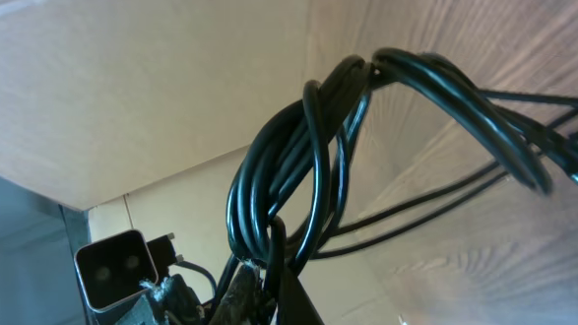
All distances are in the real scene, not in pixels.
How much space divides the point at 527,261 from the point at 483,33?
27.9cm

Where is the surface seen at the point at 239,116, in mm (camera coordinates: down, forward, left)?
(-132, 924, 144)

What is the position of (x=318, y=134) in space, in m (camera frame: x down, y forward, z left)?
(-0.008, 0.095, -0.009)

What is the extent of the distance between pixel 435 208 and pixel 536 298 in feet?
0.562

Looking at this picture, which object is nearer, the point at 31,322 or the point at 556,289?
the point at 556,289

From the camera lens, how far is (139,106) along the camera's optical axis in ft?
2.286

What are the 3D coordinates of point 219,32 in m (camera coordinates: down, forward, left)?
(-0.251, 0.617, 0.136)

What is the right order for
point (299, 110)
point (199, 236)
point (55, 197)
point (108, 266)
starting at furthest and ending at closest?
point (199, 236), point (55, 197), point (108, 266), point (299, 110)

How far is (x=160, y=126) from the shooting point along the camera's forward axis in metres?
0.792

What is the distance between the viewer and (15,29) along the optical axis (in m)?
0.440

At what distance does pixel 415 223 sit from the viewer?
62.3 cm

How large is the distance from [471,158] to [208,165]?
901mm

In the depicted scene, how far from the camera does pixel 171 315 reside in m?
0.121

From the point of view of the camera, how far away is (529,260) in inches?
15.63

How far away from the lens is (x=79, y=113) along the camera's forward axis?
0.633 m

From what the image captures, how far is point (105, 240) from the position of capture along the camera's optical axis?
20.1 cm

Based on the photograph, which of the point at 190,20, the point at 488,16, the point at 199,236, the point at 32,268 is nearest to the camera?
the point at 488,16

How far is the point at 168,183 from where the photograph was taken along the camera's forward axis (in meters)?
1.129

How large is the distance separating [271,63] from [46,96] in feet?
1.524

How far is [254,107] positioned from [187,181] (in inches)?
16.10

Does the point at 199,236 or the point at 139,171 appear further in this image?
the point at 199,236

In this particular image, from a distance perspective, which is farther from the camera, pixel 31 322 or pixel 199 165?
pixel 31 322

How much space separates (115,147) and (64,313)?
276.7 cm
